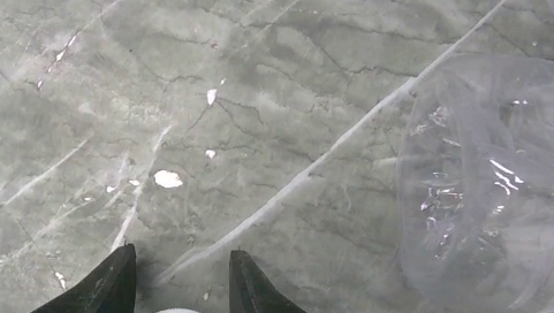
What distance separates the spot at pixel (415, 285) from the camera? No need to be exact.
Around 155 mm
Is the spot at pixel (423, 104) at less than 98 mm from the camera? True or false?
False
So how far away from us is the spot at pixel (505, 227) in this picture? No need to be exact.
Around 159 mm
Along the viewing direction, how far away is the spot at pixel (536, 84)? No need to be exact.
Around 163 mm
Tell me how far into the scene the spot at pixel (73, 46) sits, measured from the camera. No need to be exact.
Around 152 mm
